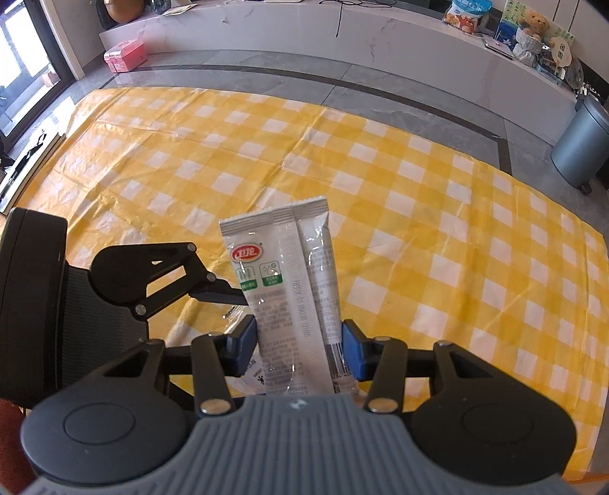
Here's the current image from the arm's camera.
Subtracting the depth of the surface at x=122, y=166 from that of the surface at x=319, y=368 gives -21.7 centimetres.
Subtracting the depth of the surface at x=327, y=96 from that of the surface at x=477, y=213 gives -74.7 centimetres.
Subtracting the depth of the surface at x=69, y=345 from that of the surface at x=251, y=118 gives 25.2 centimetres.
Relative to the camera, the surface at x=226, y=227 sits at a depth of 13.7 centimetres.
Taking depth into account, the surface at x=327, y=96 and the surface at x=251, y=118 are 82.7 centimetres apart.
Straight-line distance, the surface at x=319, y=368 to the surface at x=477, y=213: 27.2 centimetres.
